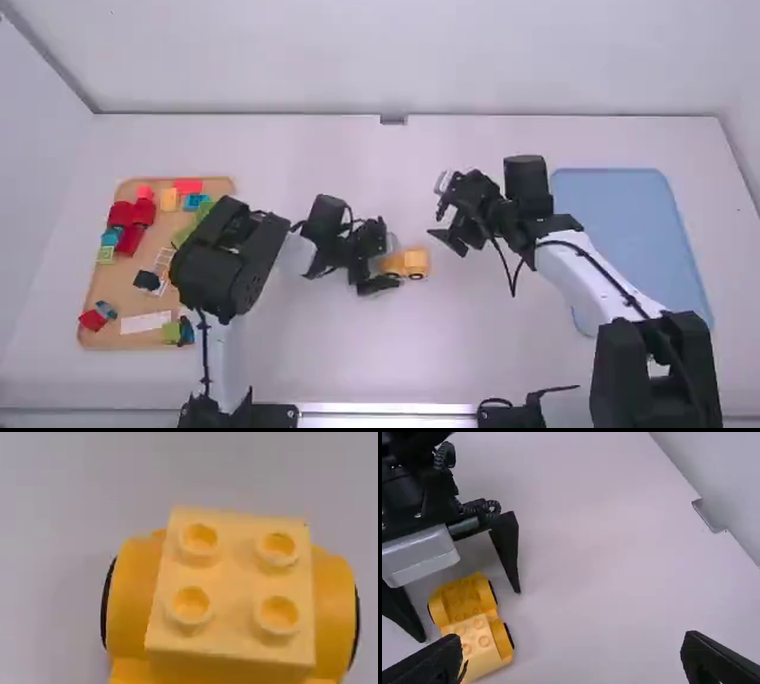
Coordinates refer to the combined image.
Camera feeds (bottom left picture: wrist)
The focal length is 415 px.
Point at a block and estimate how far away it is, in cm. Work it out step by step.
Location: (233, 590)
Edge pixels: (157, 578), (312, 597)
Apparent size = sqrt((312 - 157)^2 + (597 - 578)^2) = 156 px
Actual size: about 3.1 cm
Depth = focal length * actual size / apparent size = 415 * 3.1 / 156 = 8.2 cm
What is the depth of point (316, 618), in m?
0.089
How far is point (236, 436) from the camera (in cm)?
17.3
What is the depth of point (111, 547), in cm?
14.0
